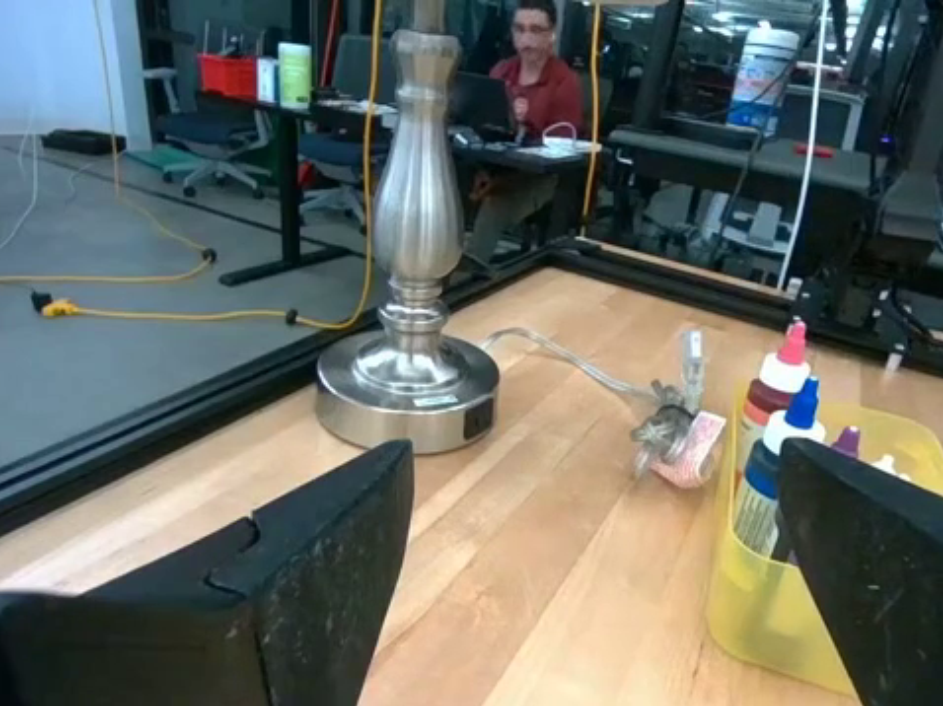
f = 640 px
What lateral offset separates the yellow tray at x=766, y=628 from the gripper's fingertips, in centimetres?
Answer:
I need to move sideways to line up with the yellow tray, and the move is 8.6 cm to the right.
How far ahead of the fingertips is the yellow tray, measured along the gripper's pointing direction, in centimetres?
Answer:
Looking down the gripper's axis, the fingertips are behind the yellow tray by 12.2 cm.
